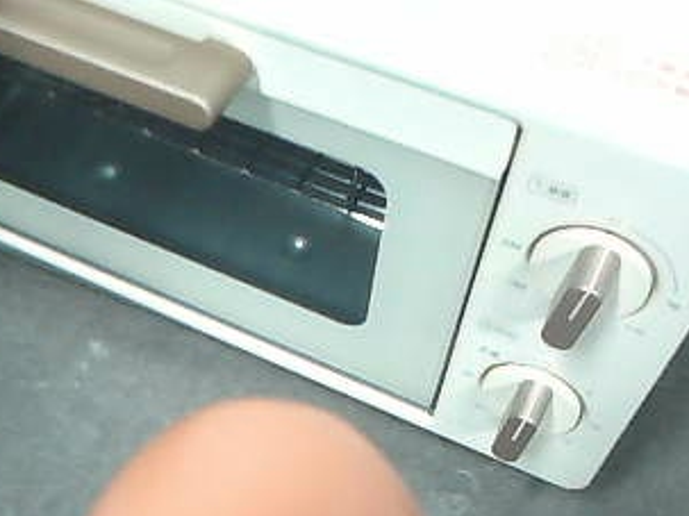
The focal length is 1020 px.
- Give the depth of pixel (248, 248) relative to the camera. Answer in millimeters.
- 475 millimeters
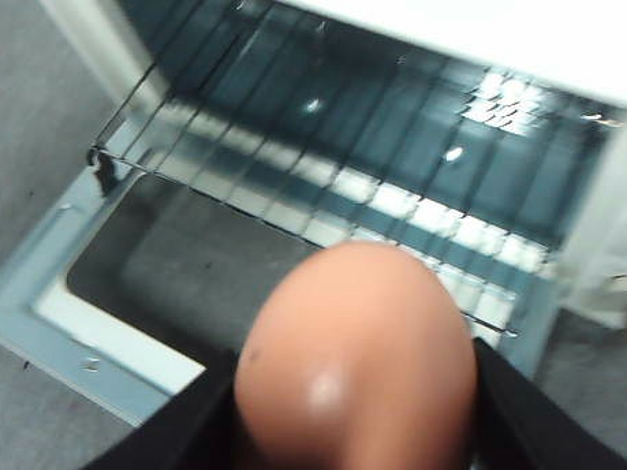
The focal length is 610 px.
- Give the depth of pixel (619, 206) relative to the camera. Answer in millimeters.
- 226 millimeters
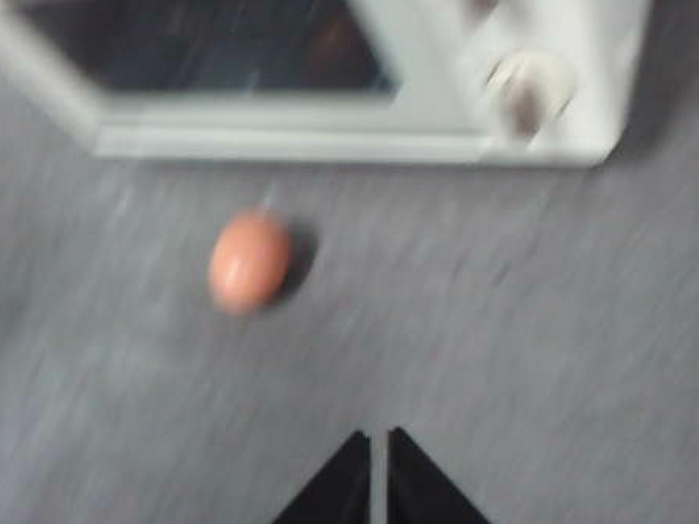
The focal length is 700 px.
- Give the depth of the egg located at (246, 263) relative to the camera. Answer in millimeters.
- 388 millimeters
